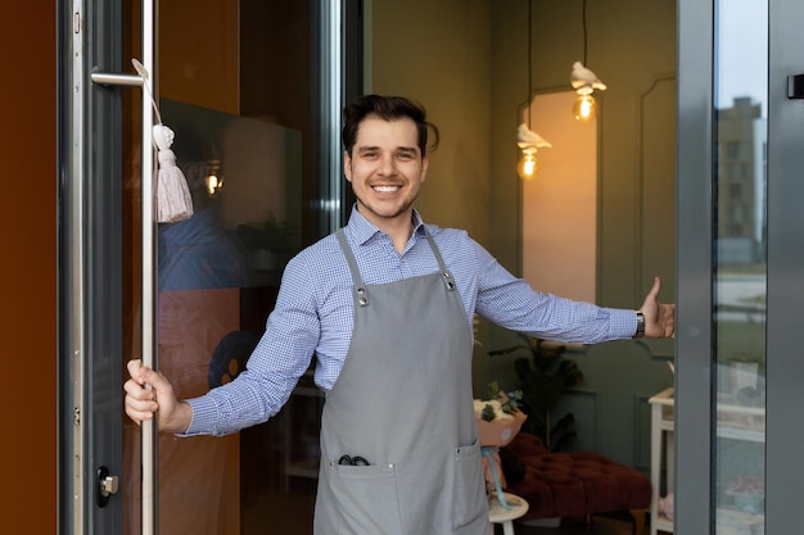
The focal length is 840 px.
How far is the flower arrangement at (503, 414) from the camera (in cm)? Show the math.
Edge pixels: (495, 382), (495, 448)
Real size ≈ 24.1 cm
Apparent size = 448 - 382 = 66 px
Distance = focal length * real size / apparent size = 840 * 24.1 / 66 = 306.7 cm
